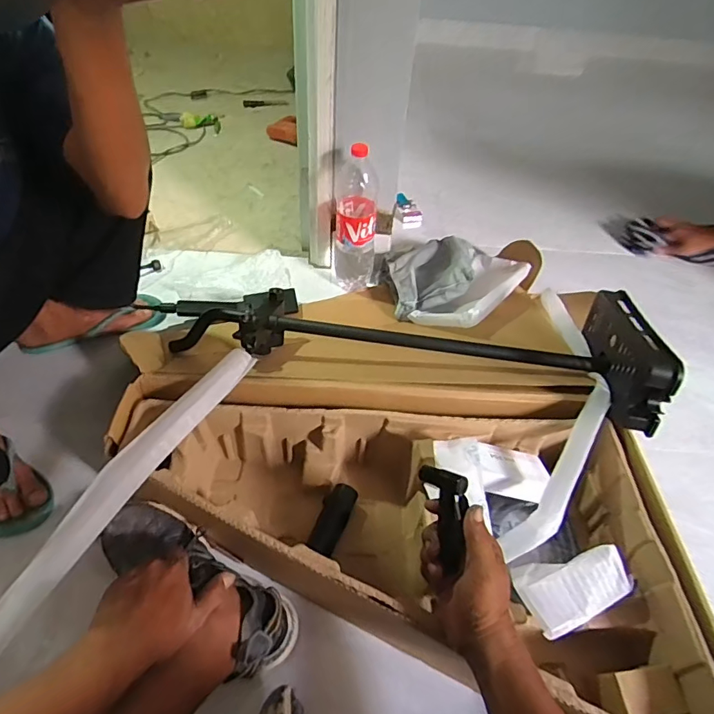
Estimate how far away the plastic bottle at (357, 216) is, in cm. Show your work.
Endpoints: (357, 142), (353, 290)
Actual span ≈ 31.1 cm
Apparent span = sqrt((357 - 353)^2 + (290 - 142)^2) = 148 px
Focal length ≈ 490 px
Distance from the camera = focal length * actual span / apparent span = 490 * 31.1 / 148 = 103.0 cm
